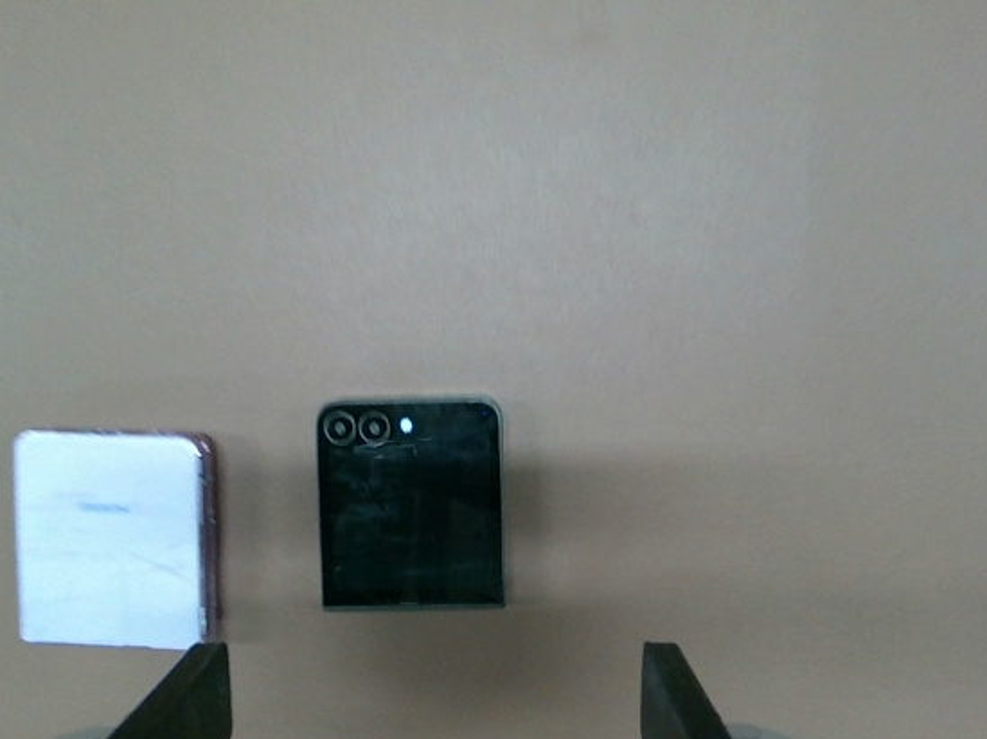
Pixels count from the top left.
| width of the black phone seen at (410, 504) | 7.0 cm |
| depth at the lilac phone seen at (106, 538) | 26.9 cm |
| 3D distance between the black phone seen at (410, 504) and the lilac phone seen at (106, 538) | 11.9 cm |
